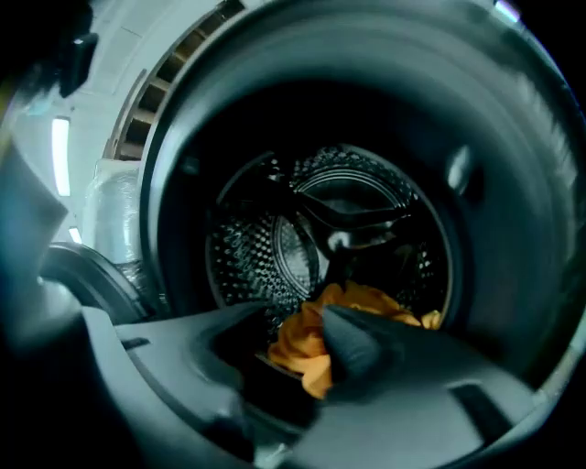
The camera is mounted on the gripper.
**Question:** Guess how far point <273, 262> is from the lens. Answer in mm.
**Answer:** It's roughly 544 millimeters from the lens.

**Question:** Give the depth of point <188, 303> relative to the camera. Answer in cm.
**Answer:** I'd estimate 19.3 centimeters.

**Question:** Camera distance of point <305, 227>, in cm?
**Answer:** Looks like 53.3 centimeters.

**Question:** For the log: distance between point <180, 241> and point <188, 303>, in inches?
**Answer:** Roughly 4.5 inches in a straight line.

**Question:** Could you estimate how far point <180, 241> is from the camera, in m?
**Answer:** It's about 0.173 meters away.

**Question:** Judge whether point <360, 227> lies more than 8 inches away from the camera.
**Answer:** Yes.

